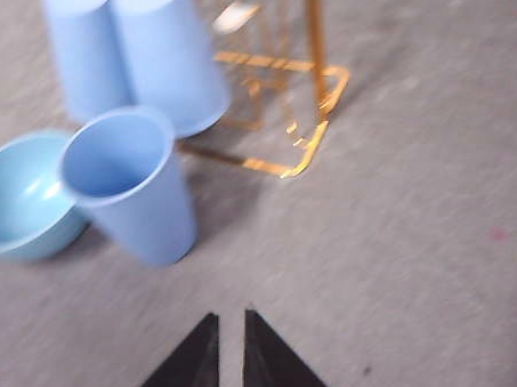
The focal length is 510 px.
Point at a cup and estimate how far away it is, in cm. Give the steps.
Location: (176, 77)
Edges: (127, 69), (209, 38)
Size in pixels = sqrt((209 - 127)^2 + (69 - 38)^2) = 88 px
Real size ≈ 6.9 cm
Depth = focal length * real size / size in pixels = 510 * 6.9 / 88 = 40.0 cm
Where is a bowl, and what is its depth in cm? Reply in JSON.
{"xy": [16, 214], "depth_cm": 46.8}
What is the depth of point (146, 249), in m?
0.383
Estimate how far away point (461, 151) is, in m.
0.406
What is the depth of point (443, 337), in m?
0.329
